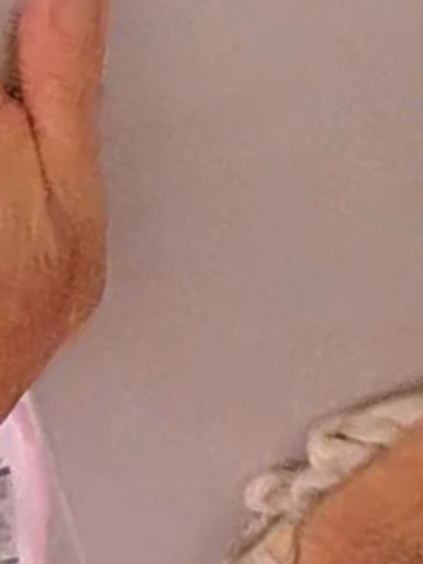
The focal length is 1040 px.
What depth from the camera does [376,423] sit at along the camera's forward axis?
1.260 ft

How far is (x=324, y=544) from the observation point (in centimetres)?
38.3

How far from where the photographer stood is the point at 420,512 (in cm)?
37.2

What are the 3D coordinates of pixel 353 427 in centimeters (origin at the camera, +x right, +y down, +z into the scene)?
(5.2, 5.3, 38.6)

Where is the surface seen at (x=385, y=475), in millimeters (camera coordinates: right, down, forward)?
(63, 70, 378)

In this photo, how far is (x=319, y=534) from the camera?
0.386m

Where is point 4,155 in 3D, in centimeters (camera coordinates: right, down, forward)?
(-4.7, -2.9, 23.5)

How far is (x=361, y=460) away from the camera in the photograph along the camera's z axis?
38.2 cm

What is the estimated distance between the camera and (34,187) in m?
0.240

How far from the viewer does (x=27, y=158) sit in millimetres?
237

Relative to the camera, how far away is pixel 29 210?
0.242 meters

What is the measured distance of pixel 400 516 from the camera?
373mm
